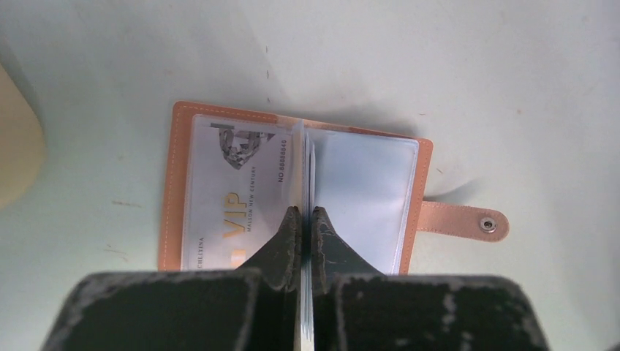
> Where along the depth axis is the card holder at 175,183, counting from the camera (centimeters)? No need to be exact.
The picture puts the card holder at 175,183 at a depth of 18 centimeters.
> how far between the spot at pixel 289,250 and the spot at pixel 190,131
Answer in centimeters. No need to be exact.
Measured point to point, the spot at pixel 289,250 and the spot at pixel 190,131 are 12 centimeters apart.
> Report the depth value at the spot at pixel 23,266. Answer in centimeters. No need to be exact.
Along the camera's viewing axis, the spot at pixel 23,266 is 17 centimeters out.
> From the camera, how far is the whitish credit card at 234,175 (centimeters)? No need to be exact.
The camera depth at the whitish credit card at 234,175 is 18 centimeters.
> how far apart the whitish credit card at 234,175 and the card holder at 175,183
Answer in centimeters. No need to be exact.
Measured in 3D, the distance from the whitish credit card at 234,175 to the card holder at 175,183 is 3 centimeters.
> Looking at this photo, what's the depth of the spot at pixel 180,142 (centimeters)? No need to be exact.
The spot at pixel 180,142 appears at a camera distance of 18 centimeters.
> Estimate the camera's range to the spot at pixel 297,72. Answer in centimeters. No need to be exact.
From the lens, the spot at pixel 297,72 is about 19 centimeters away.
> How far into the scene is the spot at pixel 289,250, counting from the camera (centimeters)? No need to be exact.
The picture puts the spot at pixel 289,250 at a depth of 9 centimeters.
